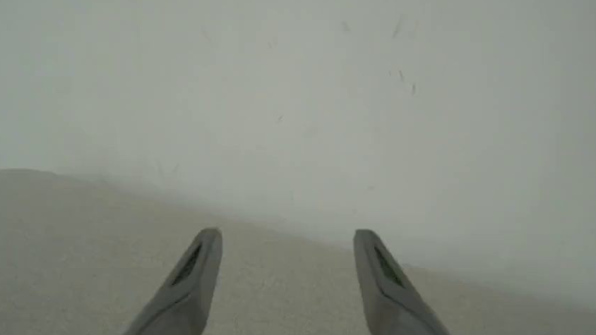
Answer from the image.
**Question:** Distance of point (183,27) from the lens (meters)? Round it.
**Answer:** about 0.51 meters

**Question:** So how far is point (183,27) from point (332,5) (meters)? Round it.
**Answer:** about 0.22 meters

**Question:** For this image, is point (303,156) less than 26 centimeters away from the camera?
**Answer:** no

